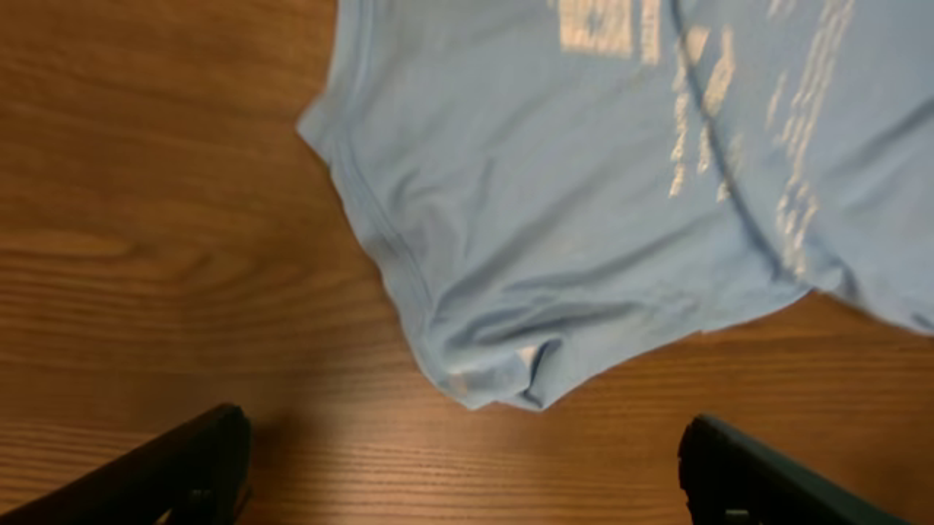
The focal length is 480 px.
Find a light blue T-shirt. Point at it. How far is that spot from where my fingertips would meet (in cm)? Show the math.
Where the fingertips would meet: at (463, 431), depth ≈ 9.5 cm
Light blue T-shirt: at (504, 129), depth ≈ 30.7 cm
Ahead = object depth - fingertip depth = 30.7 - 9.5 = 21.2 cm
Right of the fingertips ≈ 2.4 cm
Down from the fingertips ≈ -12.1 cm
Straight-line distance = √(ahead² + right² + down²) = √(21.2² + 2.4² + (-12.1)²) = 24.5 cm
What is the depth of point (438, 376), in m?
0.32
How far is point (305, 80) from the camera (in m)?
0.28
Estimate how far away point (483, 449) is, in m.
0.34
